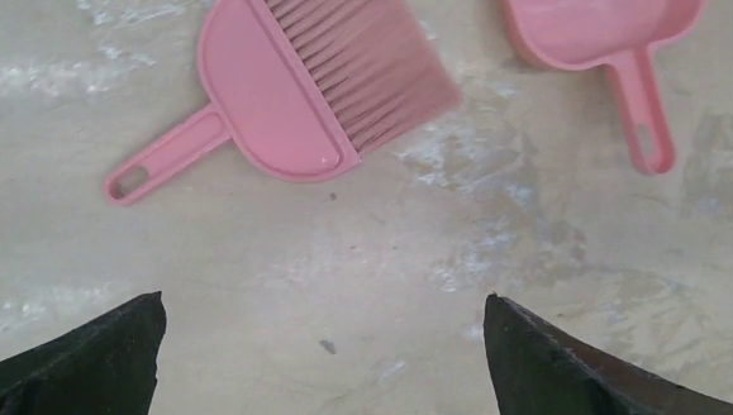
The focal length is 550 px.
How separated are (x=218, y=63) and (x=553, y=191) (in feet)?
0.788

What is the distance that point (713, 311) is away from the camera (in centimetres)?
44.9

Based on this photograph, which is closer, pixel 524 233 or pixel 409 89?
pixel 409 89

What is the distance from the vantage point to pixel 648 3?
1.236 feet

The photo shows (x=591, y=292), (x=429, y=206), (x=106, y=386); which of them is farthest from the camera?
(x=591, y=292)

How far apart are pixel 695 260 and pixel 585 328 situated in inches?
4.22

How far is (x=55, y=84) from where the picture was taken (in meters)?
0.289

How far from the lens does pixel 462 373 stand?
0.395m

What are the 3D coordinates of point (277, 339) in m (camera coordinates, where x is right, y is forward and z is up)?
(-0.058, 0.352, -0.086)

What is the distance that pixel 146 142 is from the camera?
0.307 meters

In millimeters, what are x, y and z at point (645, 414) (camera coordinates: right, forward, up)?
(38, 74, -28)

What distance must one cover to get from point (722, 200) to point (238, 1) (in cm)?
38.7

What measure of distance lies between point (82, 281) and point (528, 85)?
1.000ft

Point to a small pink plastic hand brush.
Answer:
[282, 99]

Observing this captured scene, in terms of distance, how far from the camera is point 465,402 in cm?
40.1

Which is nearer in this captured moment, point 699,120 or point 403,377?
point 403,377

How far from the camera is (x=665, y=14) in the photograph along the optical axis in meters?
0.380

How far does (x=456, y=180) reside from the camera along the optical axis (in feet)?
1.193
